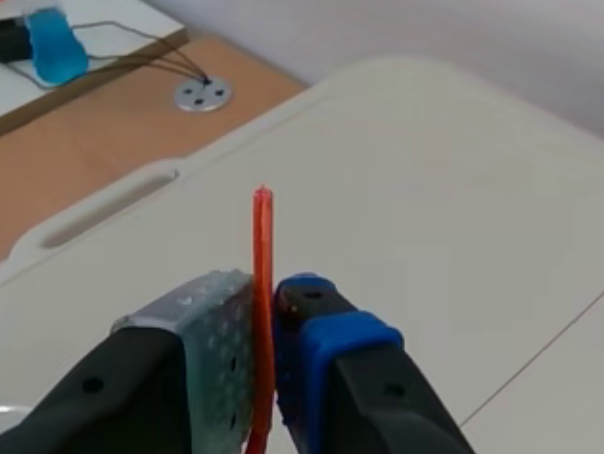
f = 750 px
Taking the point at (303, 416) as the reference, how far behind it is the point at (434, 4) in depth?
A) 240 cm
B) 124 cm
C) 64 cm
C
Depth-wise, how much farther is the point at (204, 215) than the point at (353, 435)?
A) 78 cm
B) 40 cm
B
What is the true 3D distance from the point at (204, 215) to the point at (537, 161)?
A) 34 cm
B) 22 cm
B
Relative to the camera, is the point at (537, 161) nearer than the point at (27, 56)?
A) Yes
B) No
A
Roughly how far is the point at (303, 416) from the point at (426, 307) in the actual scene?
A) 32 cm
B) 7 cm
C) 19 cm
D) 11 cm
A
